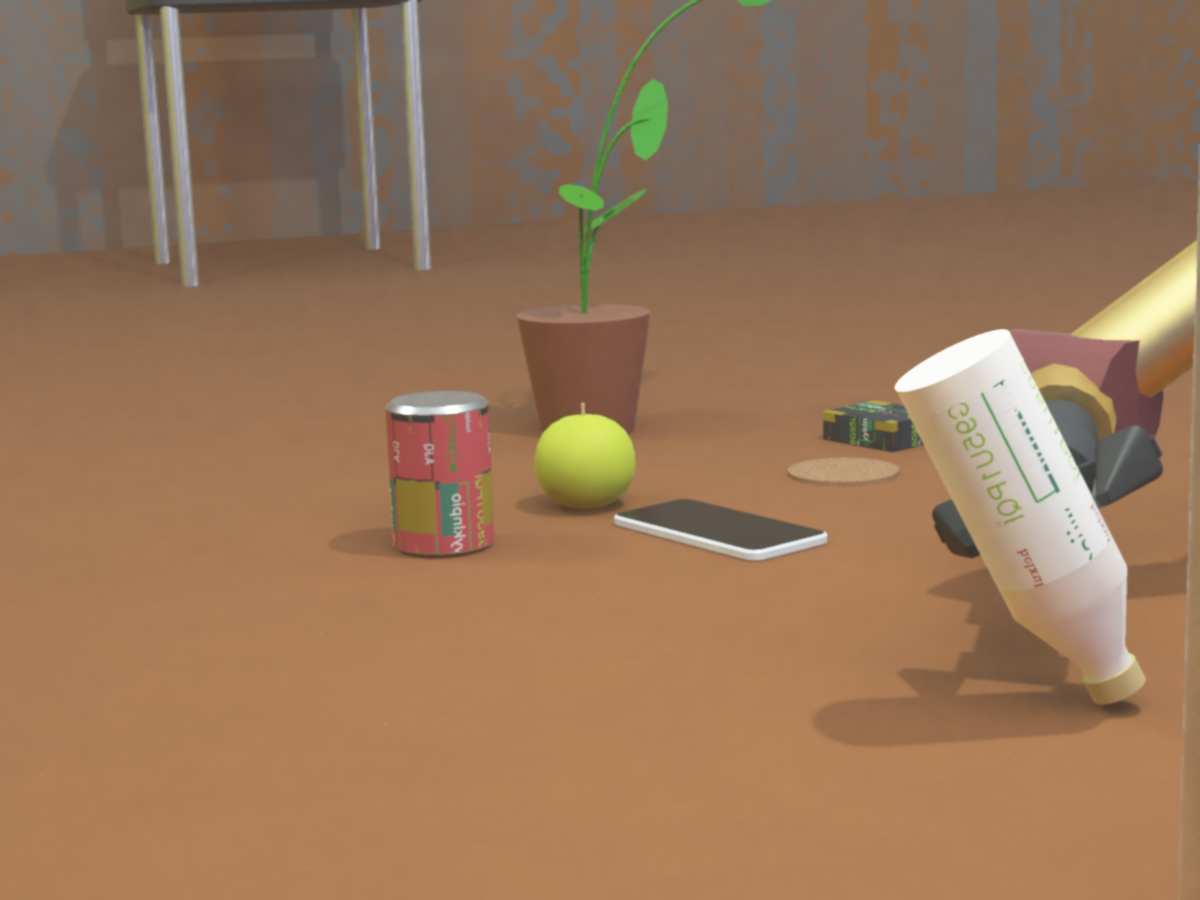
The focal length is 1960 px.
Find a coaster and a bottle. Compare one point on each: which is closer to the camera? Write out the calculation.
Coaster: pixel (843, 472), depth ≈ 161.2 cm
Bottle: pixel (1026, 505), depth ≈ 99.4 cm
Compare the depths: 99.4 < 161.2
Closer to the camera: bottle
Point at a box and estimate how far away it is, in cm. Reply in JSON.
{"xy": [871, 426], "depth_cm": 171.4}
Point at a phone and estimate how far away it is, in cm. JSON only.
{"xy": [721, 529], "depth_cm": 142.2}
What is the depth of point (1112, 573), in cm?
100.8
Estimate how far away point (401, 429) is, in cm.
138.6
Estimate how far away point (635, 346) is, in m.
1.79
